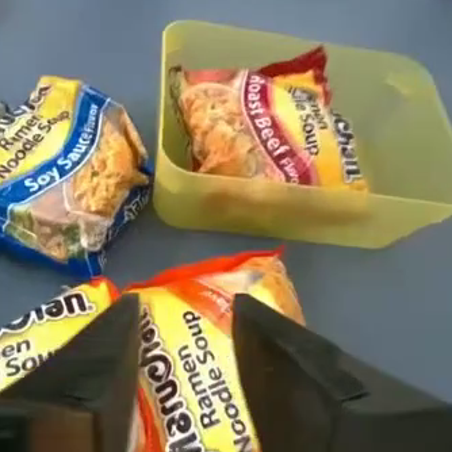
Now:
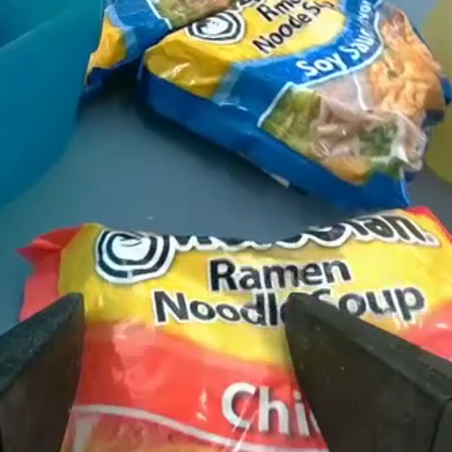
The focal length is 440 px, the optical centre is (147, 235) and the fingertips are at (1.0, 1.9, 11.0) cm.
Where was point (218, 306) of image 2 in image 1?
out of view
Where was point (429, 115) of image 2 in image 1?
[134, 191]
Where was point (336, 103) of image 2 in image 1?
[40, 215]
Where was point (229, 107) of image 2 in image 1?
out of view
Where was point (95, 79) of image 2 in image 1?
out of view
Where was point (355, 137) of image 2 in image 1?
[59, 233]
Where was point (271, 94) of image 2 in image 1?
[4, 211]
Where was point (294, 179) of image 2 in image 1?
[35, 262]
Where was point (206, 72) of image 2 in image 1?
out of view
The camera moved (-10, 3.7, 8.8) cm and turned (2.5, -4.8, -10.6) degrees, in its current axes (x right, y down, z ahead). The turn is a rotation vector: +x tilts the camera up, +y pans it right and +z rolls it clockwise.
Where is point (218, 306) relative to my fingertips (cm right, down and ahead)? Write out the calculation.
Match in image 1: out of view, so can't triangulate
Depth ≈ 10.2 cm
Right of the camera = (x - centre x) · depth / focal length = (218 - 147) · 10.2 / 440 = 1.6 cm
Down from the camera = (y - centre y) · depth / focal length = (306 - 235) · 10.2 / 440 = 1.6 cm
From the fingertips = (right, down, depth) - fingertips = (1.6, 1.6, 10.2) - (1.0, 1.9, 11.0) = (0.6, -0.3, -0.8) cm
Would the fingertips close on that exact spot? yes
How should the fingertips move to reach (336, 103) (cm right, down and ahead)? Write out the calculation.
Match in image 1: (40, 215)
Lens distortion: small
Without the rotation = (40, 215) rotated by (-2.5, 4.8, 10.6) degrees = (82, 219)
Shift in x = 82 - 336 = -254 px
Pixels from centre = 82 - 147 = -65 px
Depth = (focal length · move right - pixels from centre · move ahead) / shift = (440 · (-10) - (-65) · 8.8) / (-254) = (-4400 - (-572)) / (-254) = -3828 / (-254) = 15.1 cm
Right of the camera = (x - centre x) · depth / focal length = (336 - 147) · 15.1 / 440 = 6.5 cm
Down from the camera = (y - centre y) · depth / focal length = (103 - 235) · 15.1 / 440 = -4.5 cm
From the fingertips = (right, down, depth) - fingertips = (6.5, -4.5, 15.1) - (1.0, 1.9, 11.0) = (5.5, -6.4, 4.1) cm
Would the fingertips close on that exact spot? no
